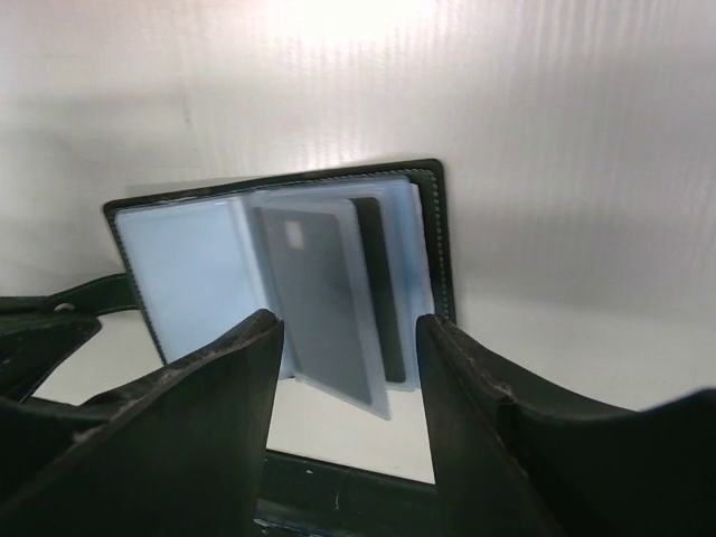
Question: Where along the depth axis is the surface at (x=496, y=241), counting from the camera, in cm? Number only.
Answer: 17.5

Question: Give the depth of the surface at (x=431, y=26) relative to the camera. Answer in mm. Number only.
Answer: 152

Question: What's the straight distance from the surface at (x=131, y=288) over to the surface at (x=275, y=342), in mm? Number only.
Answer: 143

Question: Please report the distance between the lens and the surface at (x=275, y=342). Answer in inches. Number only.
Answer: 5.3

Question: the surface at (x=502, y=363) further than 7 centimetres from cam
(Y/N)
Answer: Y

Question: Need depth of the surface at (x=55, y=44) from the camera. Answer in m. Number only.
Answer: 0.195

